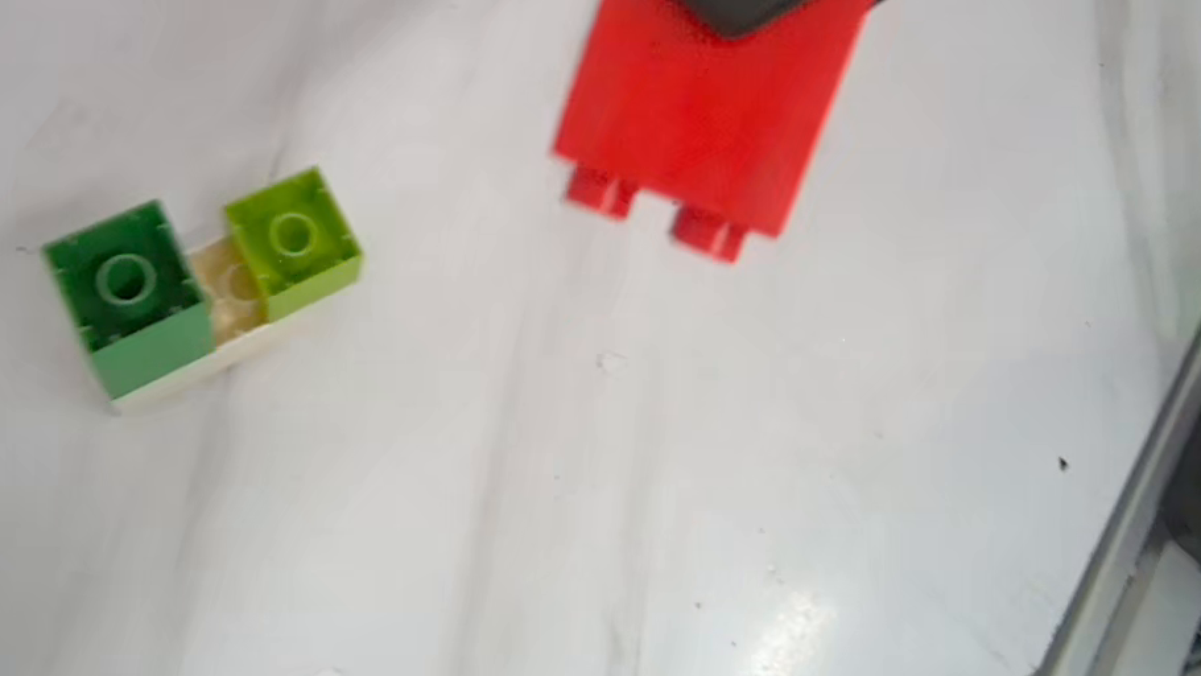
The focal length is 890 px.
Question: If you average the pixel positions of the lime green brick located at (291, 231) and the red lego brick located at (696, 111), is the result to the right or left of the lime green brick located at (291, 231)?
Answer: right

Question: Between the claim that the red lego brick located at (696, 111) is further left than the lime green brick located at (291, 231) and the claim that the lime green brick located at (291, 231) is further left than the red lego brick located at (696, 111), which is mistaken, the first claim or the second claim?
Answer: the first claim

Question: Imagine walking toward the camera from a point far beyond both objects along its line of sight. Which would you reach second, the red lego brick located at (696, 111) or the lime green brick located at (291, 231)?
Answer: the red lego brick

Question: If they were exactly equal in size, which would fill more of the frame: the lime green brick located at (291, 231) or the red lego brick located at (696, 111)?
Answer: the red lego brick

